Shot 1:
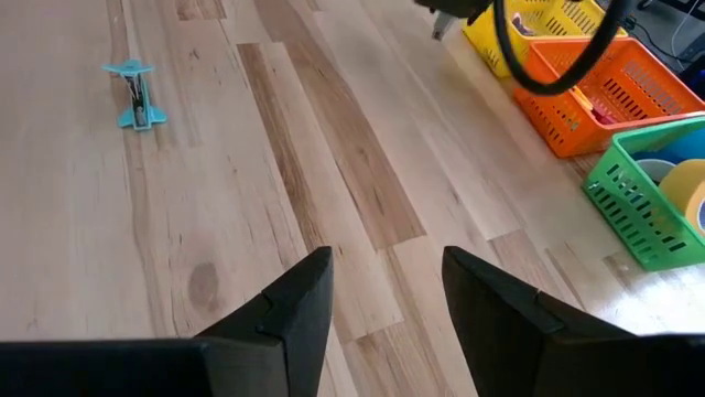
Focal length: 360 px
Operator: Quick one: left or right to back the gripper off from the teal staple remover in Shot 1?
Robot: right
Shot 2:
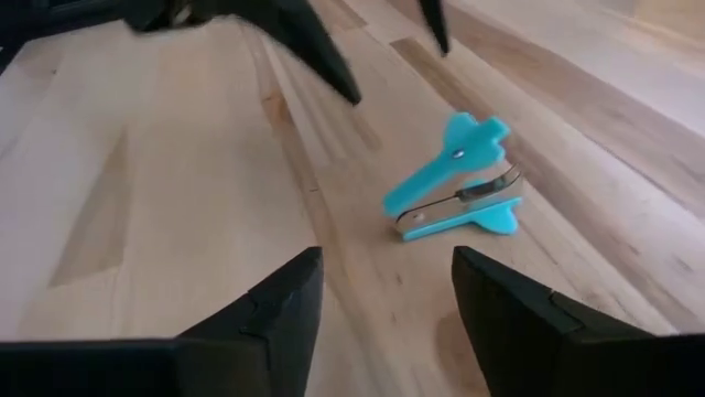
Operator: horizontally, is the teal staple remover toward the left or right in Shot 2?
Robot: right
